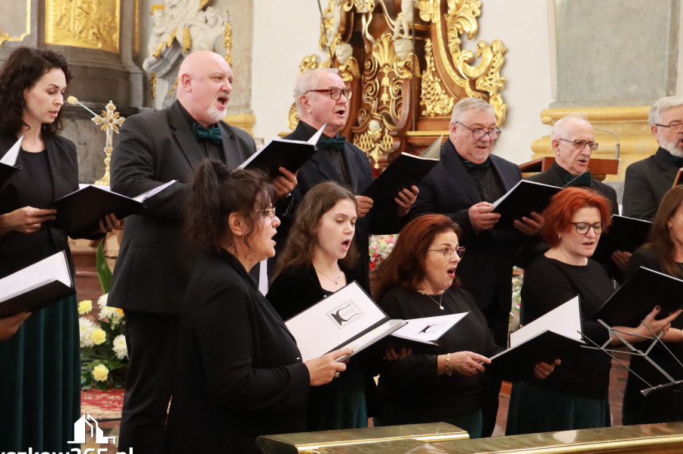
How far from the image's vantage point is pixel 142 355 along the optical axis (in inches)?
129

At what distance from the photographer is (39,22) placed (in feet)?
37.1

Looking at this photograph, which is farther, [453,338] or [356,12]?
[356,12]

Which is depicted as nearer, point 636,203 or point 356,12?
point 636,203

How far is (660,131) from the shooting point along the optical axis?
4285 mm

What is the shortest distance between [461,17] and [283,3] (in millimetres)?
3118

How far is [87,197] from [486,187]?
1.80 meters

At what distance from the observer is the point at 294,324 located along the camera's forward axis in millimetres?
2635

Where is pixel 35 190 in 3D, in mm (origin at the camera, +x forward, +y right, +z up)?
(3309, -1119, 133)

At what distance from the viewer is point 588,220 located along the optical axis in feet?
11.1

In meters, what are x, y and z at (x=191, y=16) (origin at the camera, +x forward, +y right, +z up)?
(10.96, -1.82, 2.56)

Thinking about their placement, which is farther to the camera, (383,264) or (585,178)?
(585,178)

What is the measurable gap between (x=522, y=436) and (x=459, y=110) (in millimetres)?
2535

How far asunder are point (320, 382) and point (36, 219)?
1.33 meters

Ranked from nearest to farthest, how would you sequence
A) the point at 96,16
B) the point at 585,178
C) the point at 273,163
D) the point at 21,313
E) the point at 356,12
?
the point at 21,313, the point at 273,163, the point at 585,178, the point at 356,12, the point at 96,16

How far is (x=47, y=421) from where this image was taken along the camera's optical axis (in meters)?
3.28

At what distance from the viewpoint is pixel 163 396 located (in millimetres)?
3312

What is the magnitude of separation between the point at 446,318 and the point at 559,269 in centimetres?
73

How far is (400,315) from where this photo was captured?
3.12 metres

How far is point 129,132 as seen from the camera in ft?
11.0

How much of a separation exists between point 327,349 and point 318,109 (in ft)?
5.13

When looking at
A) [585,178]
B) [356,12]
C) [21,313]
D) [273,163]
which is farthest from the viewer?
[356,12]

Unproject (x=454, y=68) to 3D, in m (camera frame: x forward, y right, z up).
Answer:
(7.69, 0.97, 1.36)
